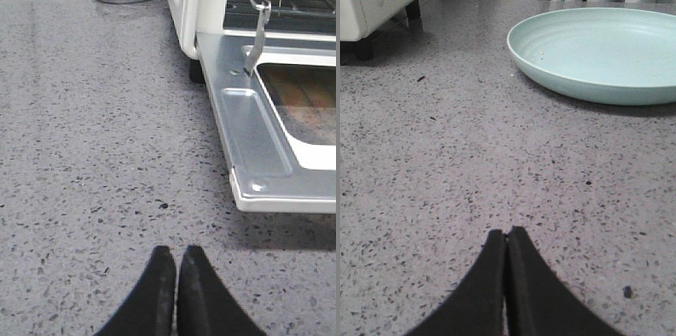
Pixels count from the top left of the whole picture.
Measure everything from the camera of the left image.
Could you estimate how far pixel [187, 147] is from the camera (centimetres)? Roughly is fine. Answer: About 25 centimetres
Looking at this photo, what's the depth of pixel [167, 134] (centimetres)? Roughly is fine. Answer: About 26 centimetres
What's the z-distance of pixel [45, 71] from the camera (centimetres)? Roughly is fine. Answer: About 32 centimetres
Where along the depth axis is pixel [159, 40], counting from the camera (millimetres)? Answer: About 386 millimetres
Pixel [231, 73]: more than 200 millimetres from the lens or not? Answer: Yes
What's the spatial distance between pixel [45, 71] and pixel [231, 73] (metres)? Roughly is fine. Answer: About 0.15 metres
